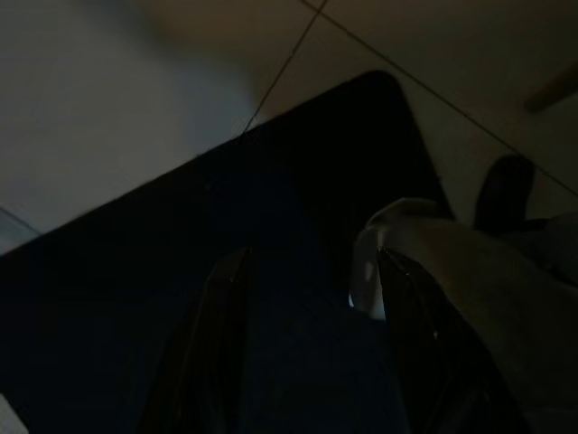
Camera distance of the point at [437, 82]?
Answer:
The point at [437, 82] appears at a camera distance of 555 mm.
The point at [269, 103]: more than 400 mm from the lens or not? True or false?
Answer:
True
How far away from the viewer does the point at [480, 126] sit?
Answer:
The z-distance from the camera to the point at [480, 126] is 562 mm.
the point at [306, 219] further than 310 mm from cam
True or false?
Answer:
True
